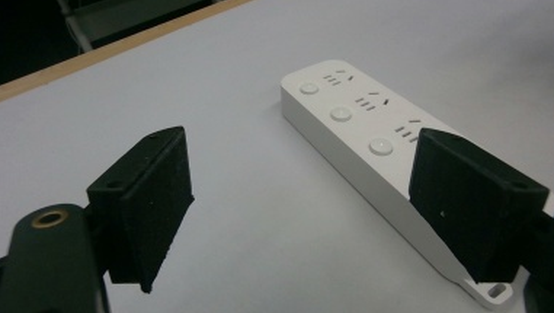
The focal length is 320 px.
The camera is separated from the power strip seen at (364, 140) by 21.4 centimeters.
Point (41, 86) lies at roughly 38.9 centimeters from the camera.
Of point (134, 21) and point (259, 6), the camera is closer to point (259, 6).
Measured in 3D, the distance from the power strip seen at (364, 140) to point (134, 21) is 177.9 centimeters.
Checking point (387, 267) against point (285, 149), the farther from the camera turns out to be point (285, 149).
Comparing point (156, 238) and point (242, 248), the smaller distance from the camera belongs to point (156, 238).
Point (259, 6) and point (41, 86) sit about 32.7 centimeters from each other.
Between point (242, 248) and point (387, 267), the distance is 8.8 centimeters.
